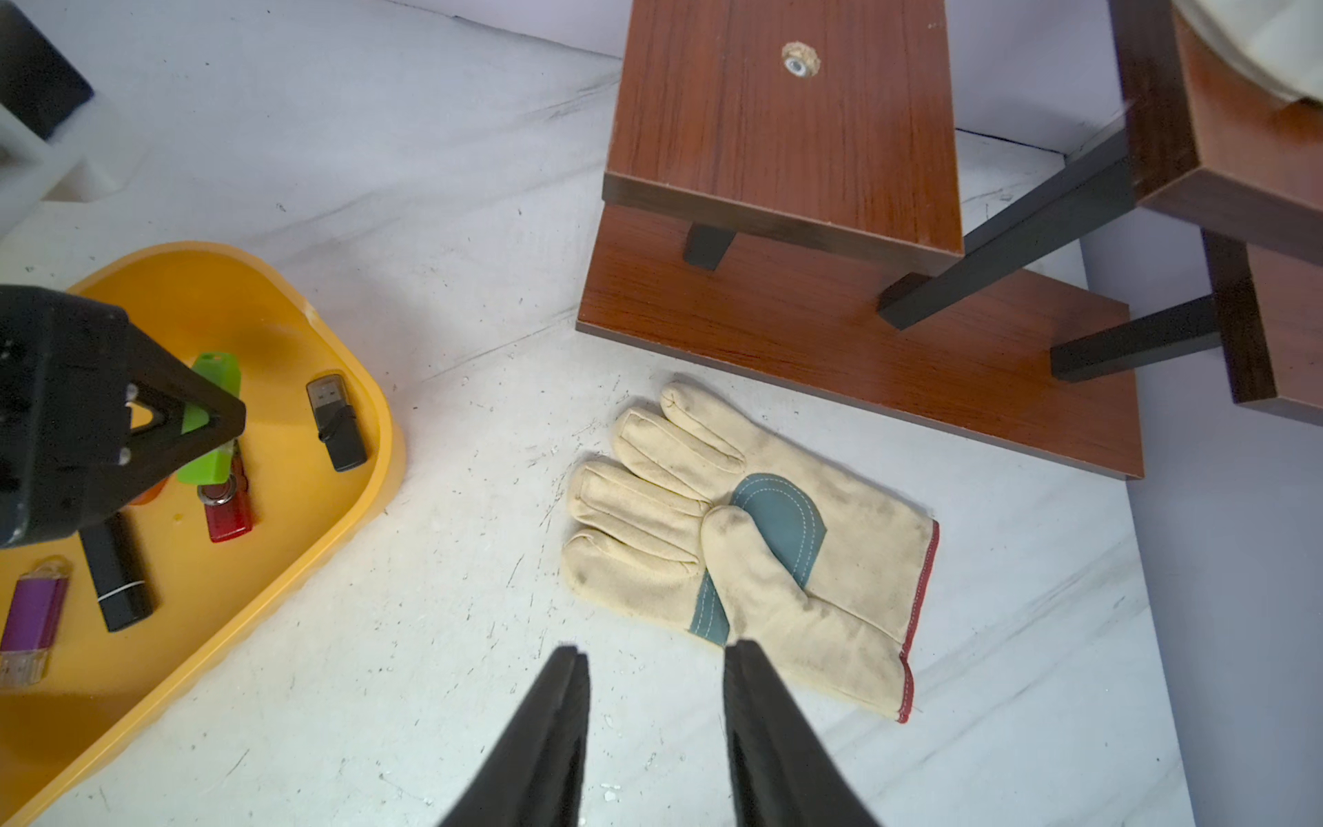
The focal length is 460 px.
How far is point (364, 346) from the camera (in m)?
0.296
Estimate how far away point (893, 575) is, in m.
0.319
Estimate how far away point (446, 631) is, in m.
0.268
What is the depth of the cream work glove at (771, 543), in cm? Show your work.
Real size ≈ 24.6 cm
Opposite edges: (580, 469), (921, 602)
Apparent size = √((921 − 580)² + (602 − 469)²) = 366 px
Distance = focal length × real size ÷ apparent size = 460 × 24.6 ÷ 366 = 30.9 cm
